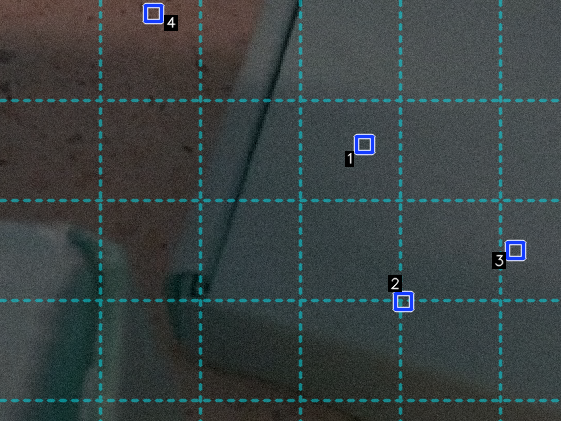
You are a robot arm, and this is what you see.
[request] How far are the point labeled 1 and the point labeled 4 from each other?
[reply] Approx. 82 mm.
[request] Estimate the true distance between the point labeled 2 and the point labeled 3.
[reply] Approx. 20 mm.
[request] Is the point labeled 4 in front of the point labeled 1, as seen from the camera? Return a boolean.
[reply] False
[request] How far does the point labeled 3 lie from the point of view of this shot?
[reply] Approx. 136 mm.
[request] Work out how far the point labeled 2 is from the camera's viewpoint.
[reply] Approx. 131 mm.
